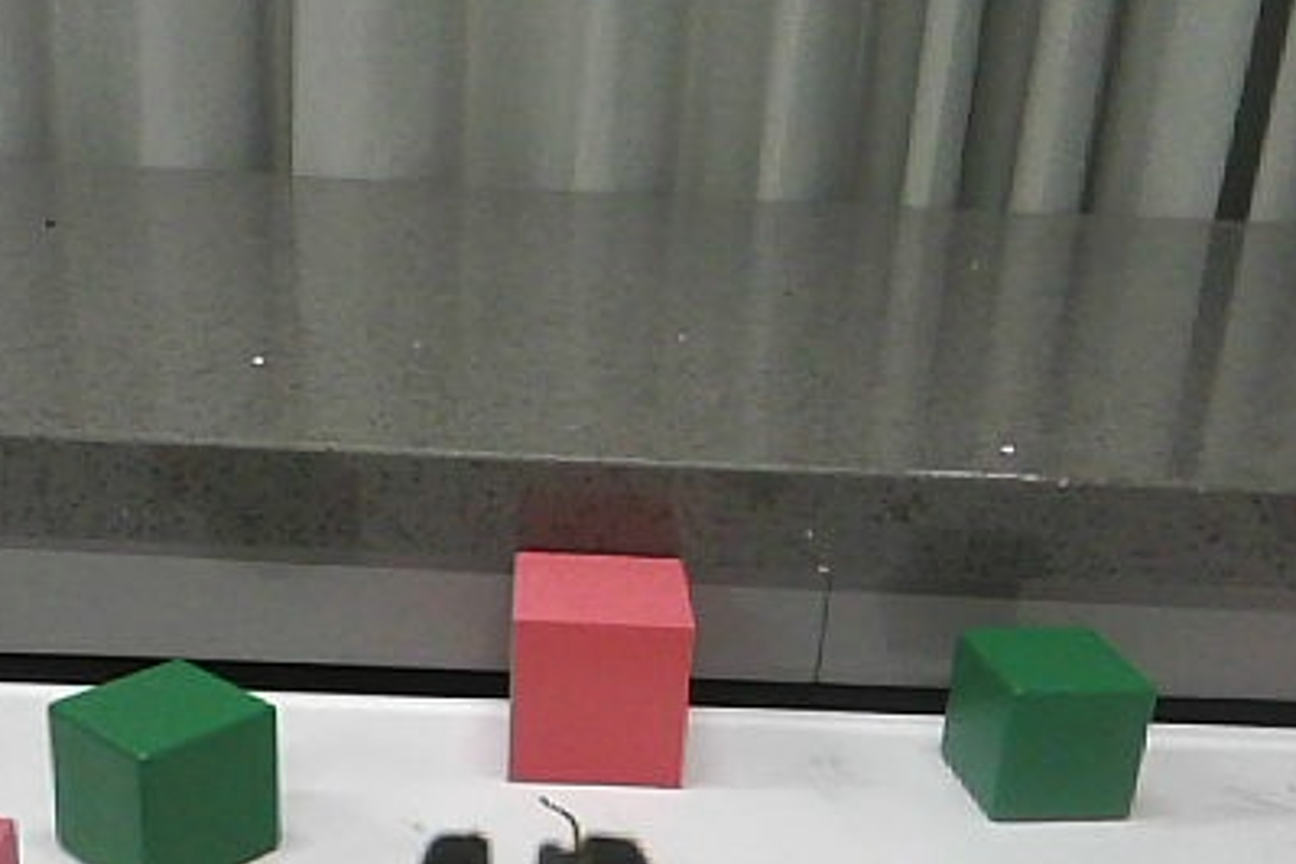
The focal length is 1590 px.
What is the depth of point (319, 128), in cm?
113.9
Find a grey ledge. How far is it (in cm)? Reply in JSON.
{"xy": [11, 401], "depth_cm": 59.1}
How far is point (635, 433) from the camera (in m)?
0.589
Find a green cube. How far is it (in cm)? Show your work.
Position in the image: (164, 755)
Edge pixels: (57, 788), (277, 773)
Span in pixels = √((277 - 57)² + (788 - 773)²) = 221 px
Physical span ≈ 6.4 cm
Depth = focal length × physical span / span in pixels = 1590 × 6.4 / 221 = 46.0 cm
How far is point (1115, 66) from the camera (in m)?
1.149
